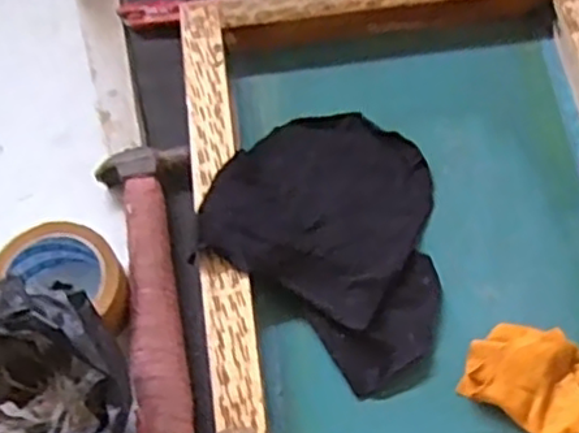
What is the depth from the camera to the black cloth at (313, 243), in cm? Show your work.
Edge pixels: (219, 170), (433, 348)
Physical span parallel to the image plane: about 22.8 cm
Span in pixels = sqrt((433 - 219)^2 + (348 - 170)^2) = 278 px
Focal length: about 770 px
Distance = focal length * physical span / span in pixels = 770 * 22.8 / 278 = 63.2 cm
